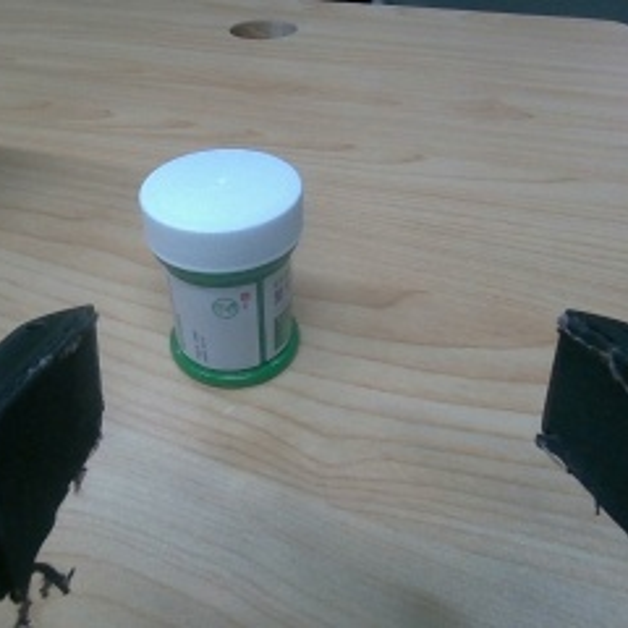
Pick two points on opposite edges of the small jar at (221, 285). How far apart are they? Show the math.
True size ~ 6.4 cm
Opposite edges: (221, 150), (221, 385)
Size in the image = 385 - 150 = 235 px
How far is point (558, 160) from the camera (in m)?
0.252
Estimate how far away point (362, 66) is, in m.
0.345
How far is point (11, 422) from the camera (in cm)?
6.8
